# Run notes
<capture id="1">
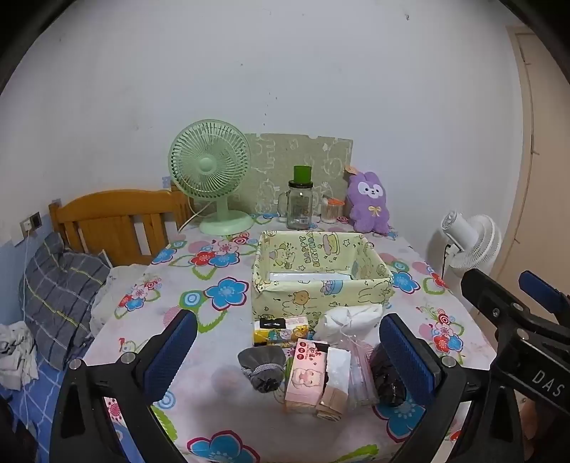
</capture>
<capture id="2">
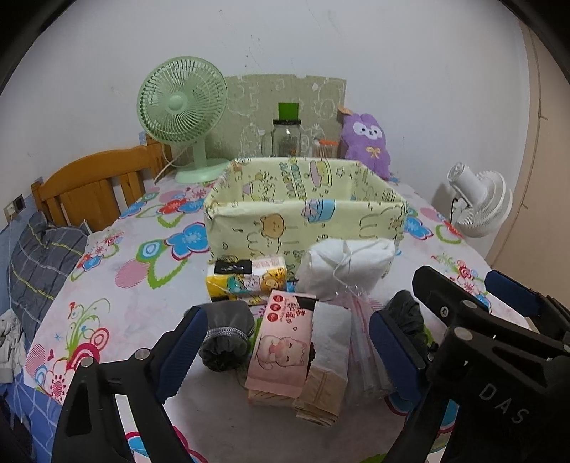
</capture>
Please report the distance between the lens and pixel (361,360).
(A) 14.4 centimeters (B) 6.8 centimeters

A

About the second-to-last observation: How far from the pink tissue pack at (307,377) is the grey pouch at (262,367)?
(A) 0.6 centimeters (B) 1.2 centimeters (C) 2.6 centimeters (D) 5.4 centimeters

D

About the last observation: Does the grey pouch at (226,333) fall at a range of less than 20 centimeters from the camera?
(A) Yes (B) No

A

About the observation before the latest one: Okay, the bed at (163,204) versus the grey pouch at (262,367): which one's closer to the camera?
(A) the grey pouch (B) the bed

A

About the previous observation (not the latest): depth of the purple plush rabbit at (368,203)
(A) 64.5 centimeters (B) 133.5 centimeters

A

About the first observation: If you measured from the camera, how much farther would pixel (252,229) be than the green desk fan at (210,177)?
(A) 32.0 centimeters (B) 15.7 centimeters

B

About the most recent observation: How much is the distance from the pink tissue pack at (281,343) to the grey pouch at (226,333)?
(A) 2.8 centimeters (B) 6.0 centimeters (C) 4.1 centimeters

C

